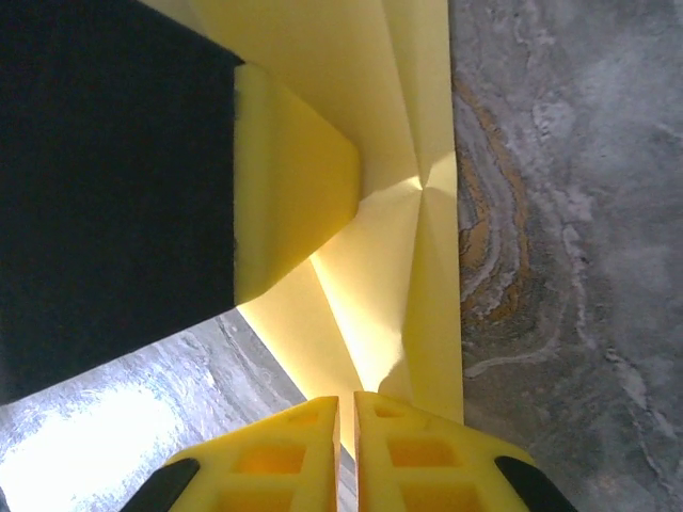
From the viewpoint of this photo, the folded paper at (406, 128) is 8 cm away.
In camera coordinates, the surface at (614, 19) has a depth of 6 cm.
Measured point to point, the surface at (362, 37) and the folded paper at (406, 128) are 2 cm apart.
Measured from the camera, the surface at (362, 37) is 9 cm away.
Out of the surface at (440, 53) and the surface at (91, 297), the one further from the camera is the surface at (440, 53).
